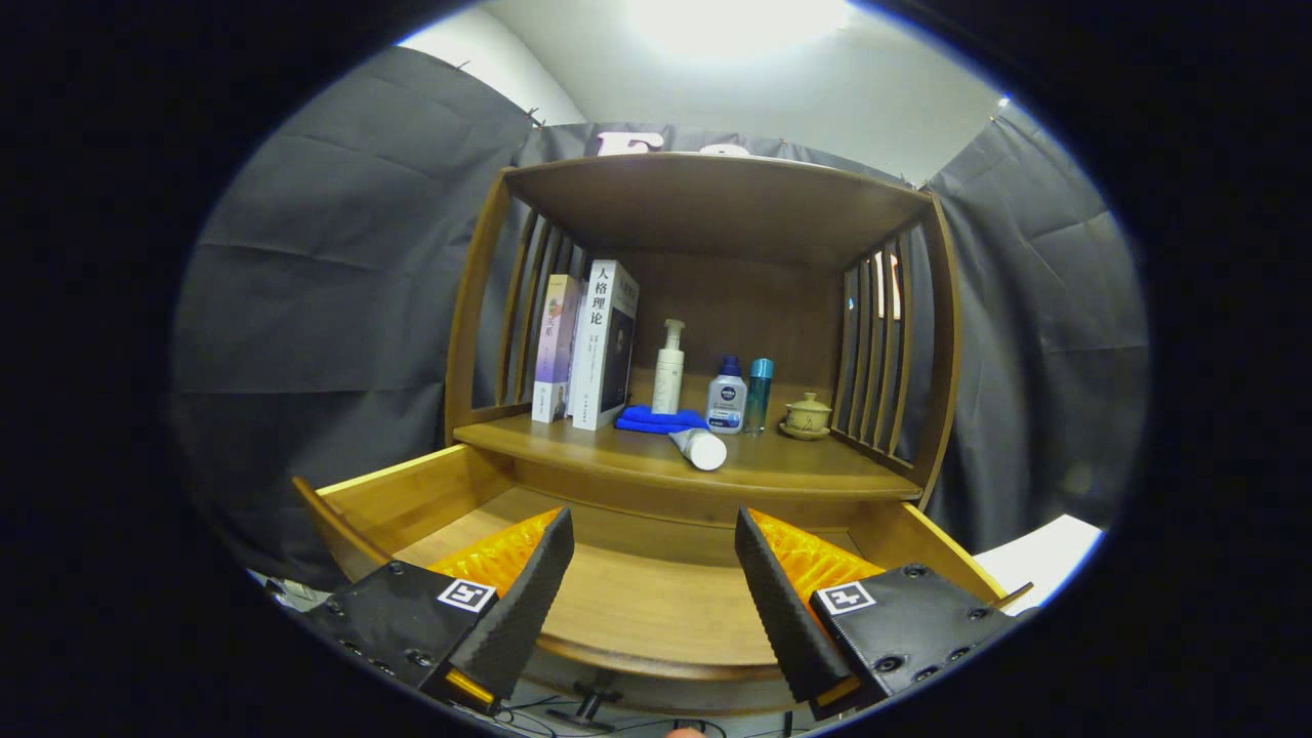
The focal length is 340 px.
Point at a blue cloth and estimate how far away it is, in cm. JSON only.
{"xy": [644, 421], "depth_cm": 47.5}
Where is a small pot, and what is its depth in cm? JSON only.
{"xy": [808, 413], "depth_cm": 50.0}
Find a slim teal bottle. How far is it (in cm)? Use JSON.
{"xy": [763, 367], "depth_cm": 51.8}
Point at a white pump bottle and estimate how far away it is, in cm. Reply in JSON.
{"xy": [667, 382], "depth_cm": 53.3}
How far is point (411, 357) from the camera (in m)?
0.69
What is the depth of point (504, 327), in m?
0.42
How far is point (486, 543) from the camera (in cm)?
9.9
